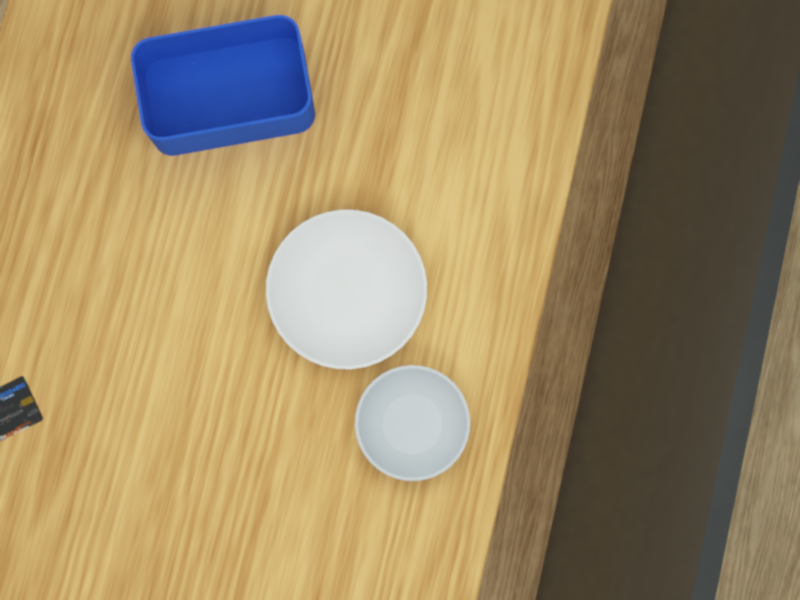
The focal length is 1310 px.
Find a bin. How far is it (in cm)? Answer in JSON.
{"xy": [223, 85], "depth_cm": 146.0}
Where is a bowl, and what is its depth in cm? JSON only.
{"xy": [412, 423], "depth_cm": 140.6}
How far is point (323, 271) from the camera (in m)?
1.43
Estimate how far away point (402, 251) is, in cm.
141.5
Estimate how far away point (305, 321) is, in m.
1.42
